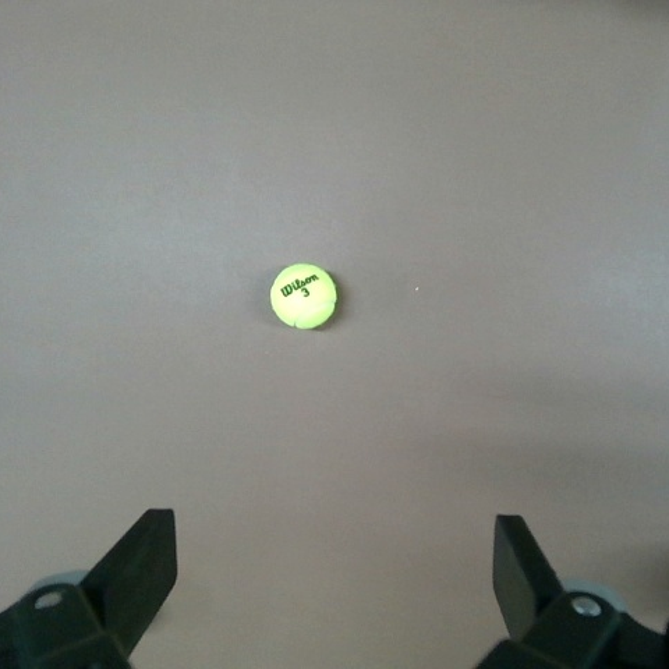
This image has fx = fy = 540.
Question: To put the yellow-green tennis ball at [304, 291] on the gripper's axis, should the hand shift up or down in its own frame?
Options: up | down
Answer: up

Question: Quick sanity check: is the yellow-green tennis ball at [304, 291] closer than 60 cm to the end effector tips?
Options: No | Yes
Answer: Yes

